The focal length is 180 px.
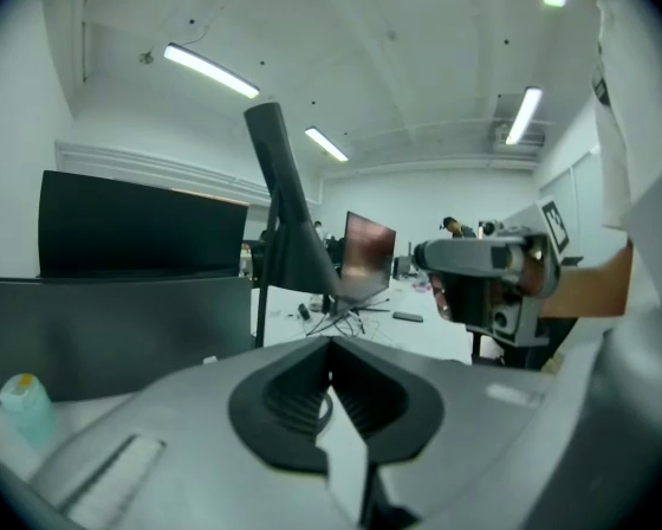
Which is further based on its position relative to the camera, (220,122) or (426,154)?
(426,154)

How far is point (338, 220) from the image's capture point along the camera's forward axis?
4494 millimetres

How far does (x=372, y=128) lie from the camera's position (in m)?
3.04

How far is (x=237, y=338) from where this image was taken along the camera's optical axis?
0.44m

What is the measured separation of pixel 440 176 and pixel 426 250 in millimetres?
4426

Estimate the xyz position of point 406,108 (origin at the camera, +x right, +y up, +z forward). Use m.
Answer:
(1.333, 2.694, 2.319)

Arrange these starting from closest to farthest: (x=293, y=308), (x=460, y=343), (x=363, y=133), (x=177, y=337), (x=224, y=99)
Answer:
(x=177, y=337) < (x=460, y=343) < (x=293, y=308) < (x=224, y=99) < (x=363, y=133)

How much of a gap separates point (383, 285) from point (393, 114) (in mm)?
3378

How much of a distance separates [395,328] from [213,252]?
31.91 inches

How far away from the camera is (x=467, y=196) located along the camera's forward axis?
307.8 centimetres

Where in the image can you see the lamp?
(286, 208)

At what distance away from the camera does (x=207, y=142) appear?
225.0cm

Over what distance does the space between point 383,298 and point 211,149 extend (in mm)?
3454

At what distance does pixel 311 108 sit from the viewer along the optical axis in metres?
2.60

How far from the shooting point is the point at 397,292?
140.6cm

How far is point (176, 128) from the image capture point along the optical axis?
1.76 metres

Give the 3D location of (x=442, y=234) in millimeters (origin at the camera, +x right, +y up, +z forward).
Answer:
(2289, 593, 3289)

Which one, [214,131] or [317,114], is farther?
[317,114]
